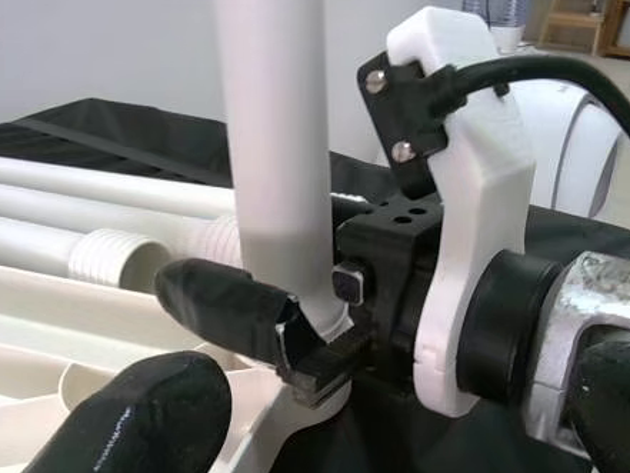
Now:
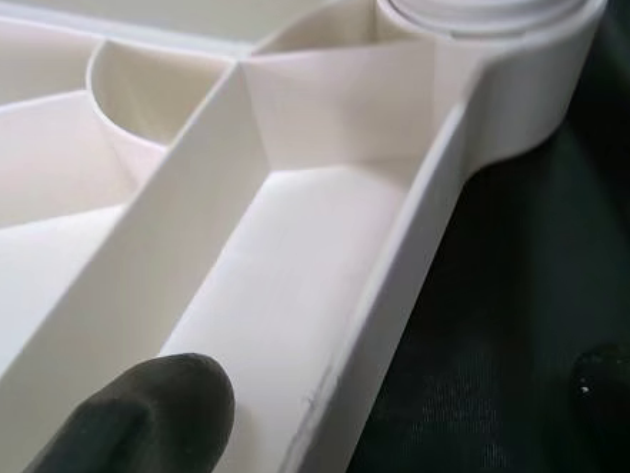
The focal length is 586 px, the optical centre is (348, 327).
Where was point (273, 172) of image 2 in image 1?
hidden
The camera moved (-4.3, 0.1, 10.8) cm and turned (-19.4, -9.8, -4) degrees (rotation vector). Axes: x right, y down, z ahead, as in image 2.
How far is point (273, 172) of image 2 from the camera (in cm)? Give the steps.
Match in image 1: hidden, so can't triangulate
Depth by eye: about 18.1 cm
